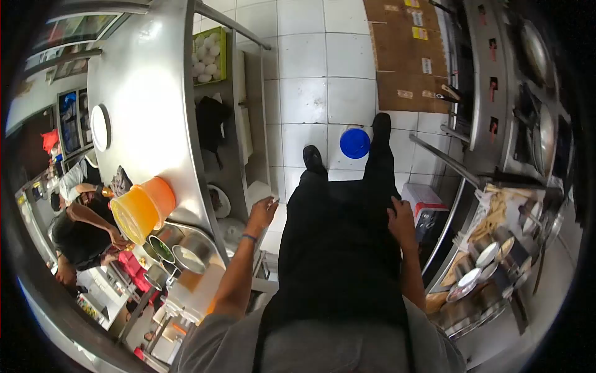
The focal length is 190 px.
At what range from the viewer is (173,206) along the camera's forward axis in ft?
1.561

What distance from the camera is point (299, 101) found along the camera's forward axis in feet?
3.621

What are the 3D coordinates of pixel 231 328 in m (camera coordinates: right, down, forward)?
(-0.094, 0.217, 0.205)

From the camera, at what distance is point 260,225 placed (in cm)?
53.1

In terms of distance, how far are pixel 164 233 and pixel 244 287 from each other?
31.9cm

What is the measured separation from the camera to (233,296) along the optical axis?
0.382 m

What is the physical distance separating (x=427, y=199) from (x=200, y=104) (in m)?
1.284

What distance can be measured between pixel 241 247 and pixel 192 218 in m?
0.177

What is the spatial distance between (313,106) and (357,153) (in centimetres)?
39.8

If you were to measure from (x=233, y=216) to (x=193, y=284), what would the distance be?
0.448m

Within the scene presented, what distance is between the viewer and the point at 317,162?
3.966 feet

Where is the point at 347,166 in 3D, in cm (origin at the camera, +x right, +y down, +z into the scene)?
(33.7, -8.6, 121.6)

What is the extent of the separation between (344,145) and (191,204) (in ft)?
2.525

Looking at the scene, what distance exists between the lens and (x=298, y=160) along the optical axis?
1262mm

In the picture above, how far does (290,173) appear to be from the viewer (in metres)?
1.316

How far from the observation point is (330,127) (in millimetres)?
1137

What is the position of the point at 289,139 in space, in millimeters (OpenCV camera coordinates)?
(-35, -261, 1218)

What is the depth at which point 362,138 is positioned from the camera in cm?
94.3
